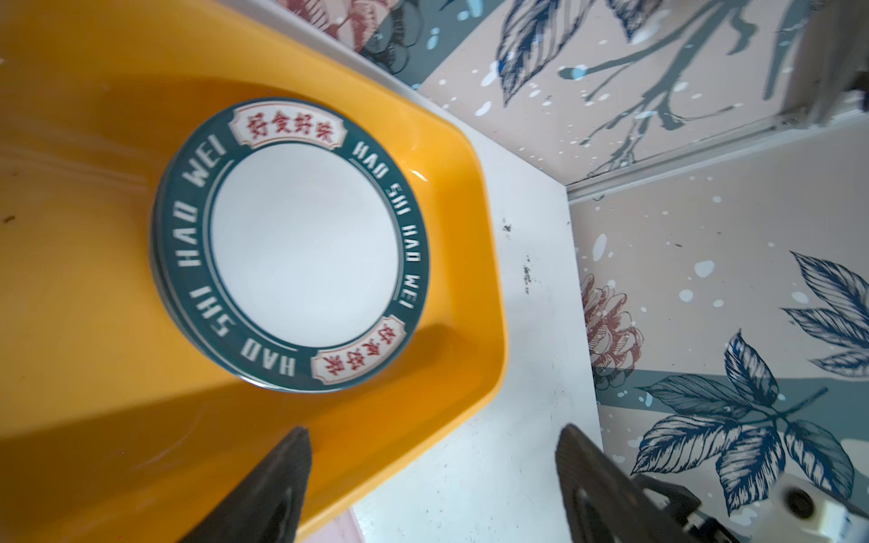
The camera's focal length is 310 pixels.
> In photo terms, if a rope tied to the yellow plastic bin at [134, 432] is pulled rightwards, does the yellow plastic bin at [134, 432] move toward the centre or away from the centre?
toward the centre
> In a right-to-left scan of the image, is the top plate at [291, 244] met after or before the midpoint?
after
